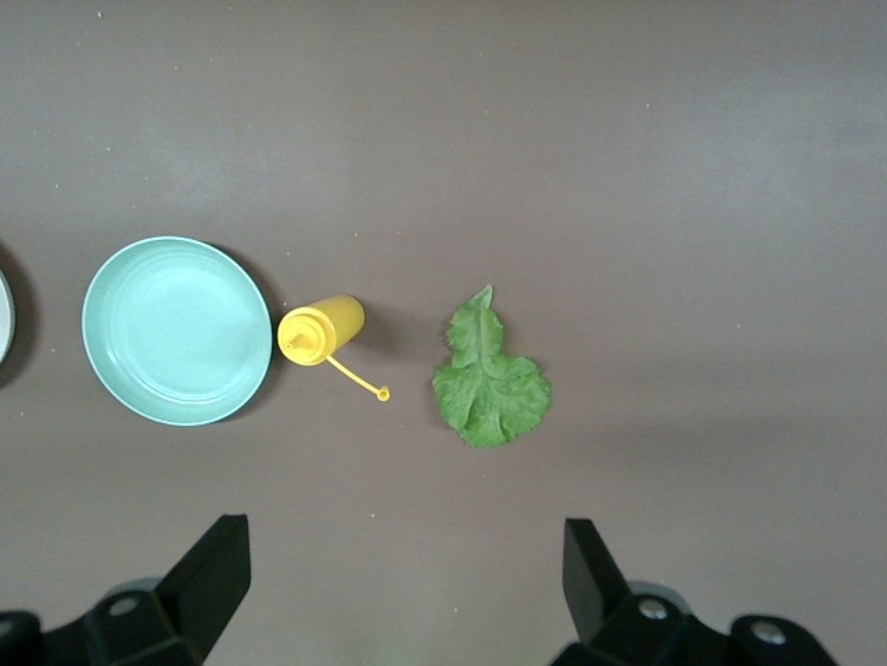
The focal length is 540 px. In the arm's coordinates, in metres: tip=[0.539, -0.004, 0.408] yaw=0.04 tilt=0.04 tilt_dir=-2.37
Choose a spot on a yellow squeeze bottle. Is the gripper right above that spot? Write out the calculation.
Yellow squeeze bottle: at (315, 329)
Spot straight below the gripper: (444, 337)
Error right in the image ≈ -0.097 m
Error up in the image ≈ 0.028 m
Image right, in the arm's axes = (cos(yaw), sin(yaw)) = (cos(0.04), sin(0.04)) = (0.999, 0.040)
Image up, in the arm's axes = (-sin(yaw), cos(yaw)) = (-0.040, 0.999)
Move = error right × image right + error up × image up = -0.097 × (0.999, 0.040) + 0.028 × (-0.040, 0.999) = (-0.098, 0.024) m
New position = tip + move = (0.539, -0.004) + (-0.098, 0.024) = (0.441, 0.020) m
Length of the move = √((-0.098)² + 0.024²) = 0.101 m
Lined up (within 0.02 m)? 0.101 ≥ 0.02, so no
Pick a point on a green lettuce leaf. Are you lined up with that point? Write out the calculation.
Green lettuce leaf: at (494, 394)
Spot straight below the gripper: (444, 337)
Error right in the image ≈ 0.051 m
Error up in the image ≈ -0.061 m
Image right, in the arm's axes = (cos(yaw), sin(yaw)) = (cos(0.04), sin(0.04)) = (0.999, 0.040)
Image up, in the arm's axes = (-sin(yaw), cos(yaw)) = (-0.040, 0.999)
Move = error right × image right + error up × image up = 0.051 × (0.999, 0.040) + (-0.061) × (-0.040, 0.999) = (0.053, -0.059) m
New position = tip + move = (0.539, -0.004) + (0.053, -0.059) = (0.592, -0.063) m
Length of the move = √(0.053² + (-0.059)²) = 0.079 m
Lined up (within 0.02 m)? 0.079 ≥ 0.02, so no
